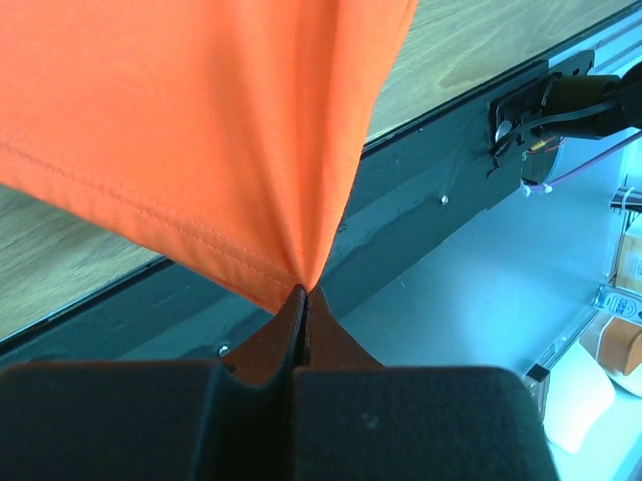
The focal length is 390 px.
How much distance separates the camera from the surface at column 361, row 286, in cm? about 34.7 cm
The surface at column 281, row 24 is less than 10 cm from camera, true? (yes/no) no
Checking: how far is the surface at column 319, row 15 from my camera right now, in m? about 0.209 m
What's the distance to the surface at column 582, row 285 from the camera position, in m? about 0.713 m
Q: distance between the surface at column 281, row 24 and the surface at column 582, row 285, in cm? about 73.4 cm
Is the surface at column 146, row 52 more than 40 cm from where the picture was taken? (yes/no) no
